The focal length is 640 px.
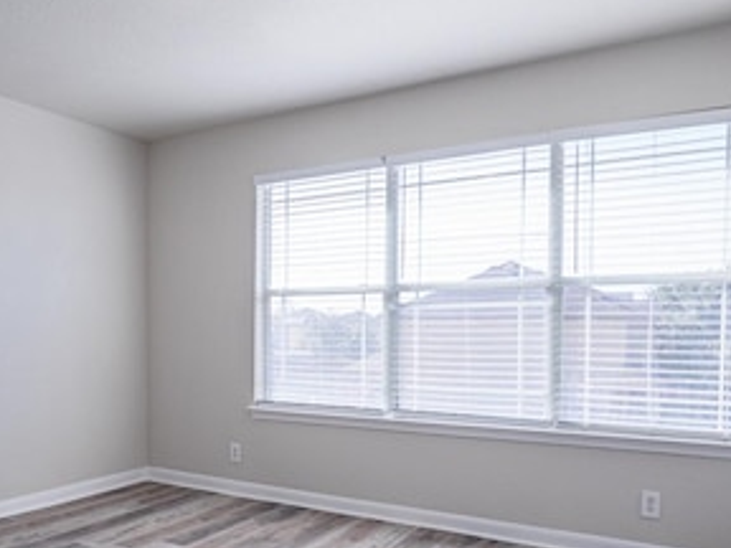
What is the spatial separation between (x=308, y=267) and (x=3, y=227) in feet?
6.43

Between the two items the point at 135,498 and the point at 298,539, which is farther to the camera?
the point at 135,498

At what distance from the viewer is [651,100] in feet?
11.5

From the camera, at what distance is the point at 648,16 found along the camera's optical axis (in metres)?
3.32

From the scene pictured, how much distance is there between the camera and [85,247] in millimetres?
4429

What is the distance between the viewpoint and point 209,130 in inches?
188

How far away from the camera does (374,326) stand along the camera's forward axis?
13.6 feet

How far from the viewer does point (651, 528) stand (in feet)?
10.7

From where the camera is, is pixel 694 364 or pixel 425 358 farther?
pixel 425 358

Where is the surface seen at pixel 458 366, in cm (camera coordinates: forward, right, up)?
(386, 52, -58)

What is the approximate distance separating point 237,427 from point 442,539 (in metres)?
1.69

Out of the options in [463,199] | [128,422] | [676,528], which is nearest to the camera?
[676,528]

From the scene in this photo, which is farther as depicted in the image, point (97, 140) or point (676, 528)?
point (97, 140)

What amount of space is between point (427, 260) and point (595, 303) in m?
0.98

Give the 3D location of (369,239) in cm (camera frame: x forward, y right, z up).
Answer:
(421, -1, 19)

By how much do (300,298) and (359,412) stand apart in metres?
0.89

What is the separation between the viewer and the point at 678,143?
135 inches

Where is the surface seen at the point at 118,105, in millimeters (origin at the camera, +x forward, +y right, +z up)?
(4197, -1629, 1062)

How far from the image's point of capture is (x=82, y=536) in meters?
3.32

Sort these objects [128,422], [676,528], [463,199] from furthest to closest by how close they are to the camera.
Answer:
[128,422]
[463,199]
[676,528]

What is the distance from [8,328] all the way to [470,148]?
3.03 metres

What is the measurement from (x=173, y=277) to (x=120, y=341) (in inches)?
24.7

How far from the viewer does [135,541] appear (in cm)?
329
